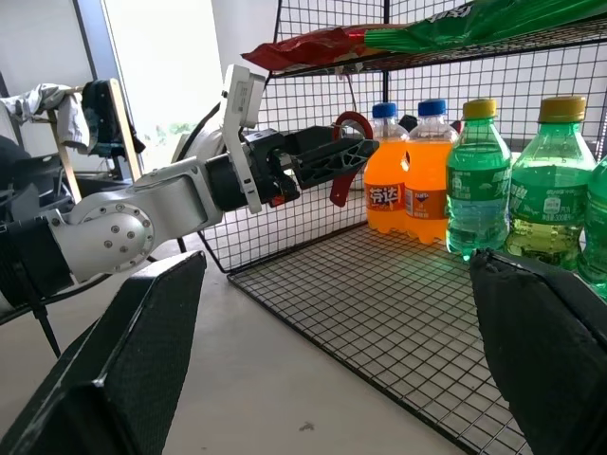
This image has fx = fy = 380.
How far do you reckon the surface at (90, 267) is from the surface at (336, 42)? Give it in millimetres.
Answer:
246 millimetres
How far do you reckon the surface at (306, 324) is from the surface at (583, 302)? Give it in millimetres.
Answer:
264 millimetres
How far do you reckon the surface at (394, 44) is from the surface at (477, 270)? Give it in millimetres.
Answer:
189 millimetres
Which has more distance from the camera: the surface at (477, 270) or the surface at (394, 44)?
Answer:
The surface at (394, 44)
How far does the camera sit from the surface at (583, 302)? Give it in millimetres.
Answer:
65 millimetres
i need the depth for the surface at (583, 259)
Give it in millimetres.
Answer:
306 millimetres
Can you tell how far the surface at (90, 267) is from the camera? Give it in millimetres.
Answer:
262 millimetres
